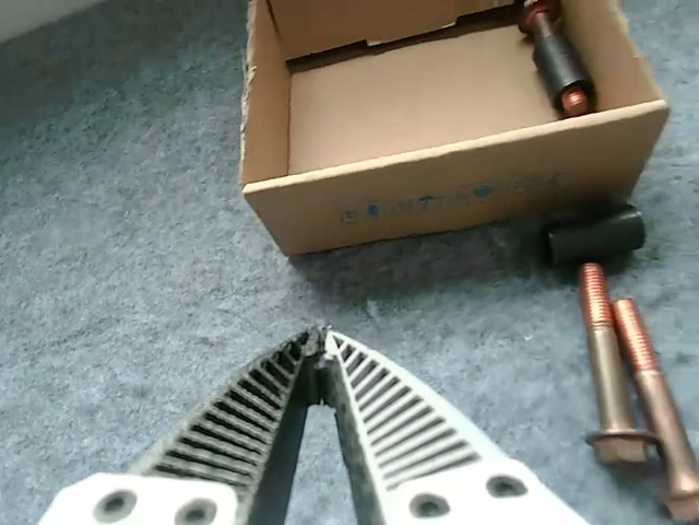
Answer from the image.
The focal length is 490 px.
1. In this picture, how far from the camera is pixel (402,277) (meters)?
0.215 metres
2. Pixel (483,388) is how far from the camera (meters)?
0.185 metres
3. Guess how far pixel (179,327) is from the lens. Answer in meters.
0.231 metres
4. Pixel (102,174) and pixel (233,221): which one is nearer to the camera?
pixel (233,221)
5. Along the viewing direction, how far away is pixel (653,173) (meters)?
0.210 metres
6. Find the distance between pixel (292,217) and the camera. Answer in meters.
0.203 metres
